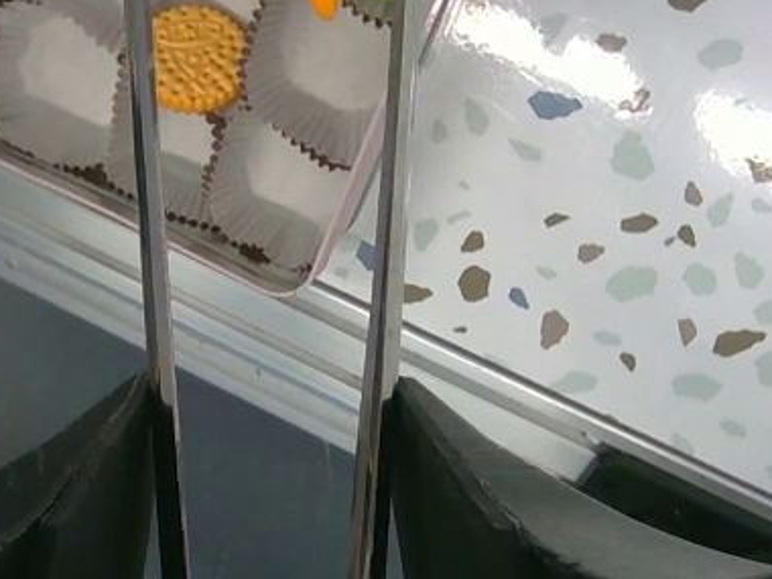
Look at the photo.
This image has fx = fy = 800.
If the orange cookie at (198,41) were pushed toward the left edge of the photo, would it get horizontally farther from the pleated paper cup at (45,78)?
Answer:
no
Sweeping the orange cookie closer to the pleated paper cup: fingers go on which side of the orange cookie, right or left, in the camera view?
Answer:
right
